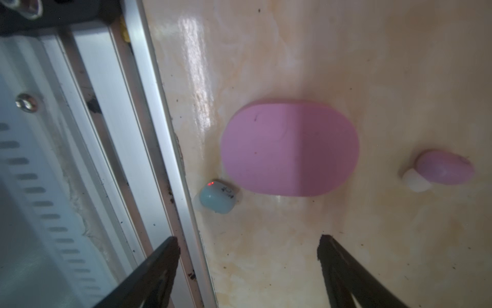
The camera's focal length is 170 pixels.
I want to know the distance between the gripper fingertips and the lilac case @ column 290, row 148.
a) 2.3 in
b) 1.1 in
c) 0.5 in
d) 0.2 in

a

